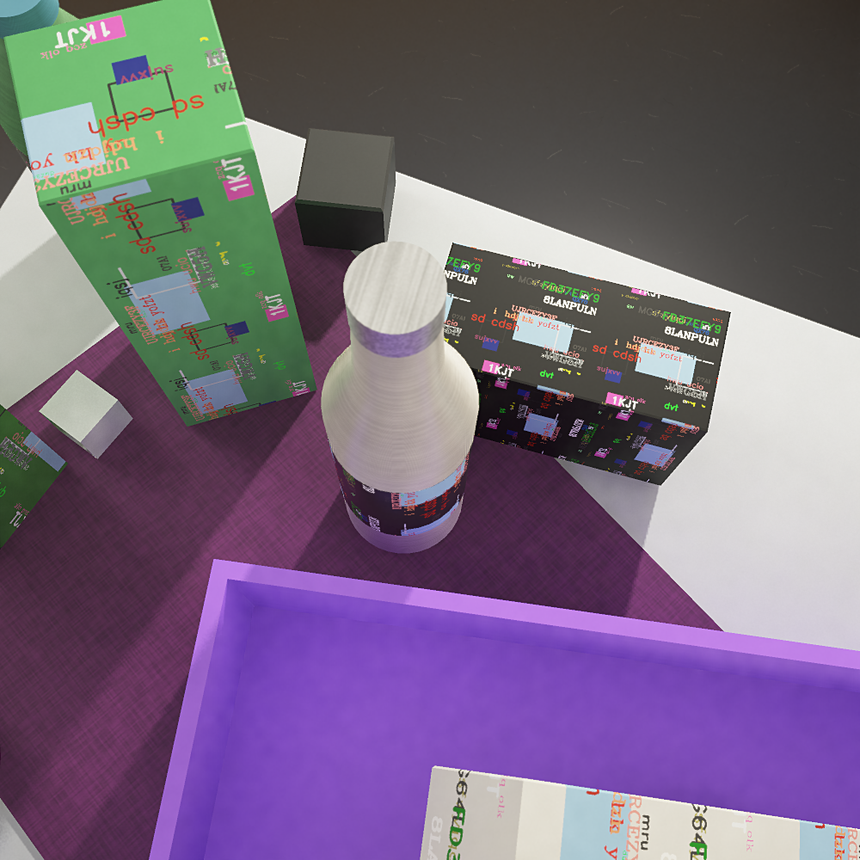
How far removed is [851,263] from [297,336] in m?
1.073

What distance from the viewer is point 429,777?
0.455 metres

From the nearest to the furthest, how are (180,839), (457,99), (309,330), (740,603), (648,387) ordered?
(180,839), (648,387), (740,603), (309,330), (457,99)

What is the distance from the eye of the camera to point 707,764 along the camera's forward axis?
45.8 cm

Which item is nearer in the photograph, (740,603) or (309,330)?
(740,603)

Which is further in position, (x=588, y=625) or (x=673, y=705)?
(x=673, y=705)

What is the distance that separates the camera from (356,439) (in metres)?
0.352

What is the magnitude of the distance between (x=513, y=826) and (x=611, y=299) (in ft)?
0.759

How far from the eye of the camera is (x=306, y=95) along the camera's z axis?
1.383 meters

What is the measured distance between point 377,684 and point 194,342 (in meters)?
0.182

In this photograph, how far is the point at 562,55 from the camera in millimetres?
1411

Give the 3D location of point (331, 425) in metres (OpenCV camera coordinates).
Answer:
(-0.036, -0.002, 0.361)

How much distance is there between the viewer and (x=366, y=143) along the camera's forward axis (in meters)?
0.516

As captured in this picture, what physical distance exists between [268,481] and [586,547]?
0.165m

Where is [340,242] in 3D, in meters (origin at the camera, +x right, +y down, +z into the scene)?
(-0.049, -0.104, 0.539)

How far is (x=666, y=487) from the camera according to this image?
50.7cm

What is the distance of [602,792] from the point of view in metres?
0.339
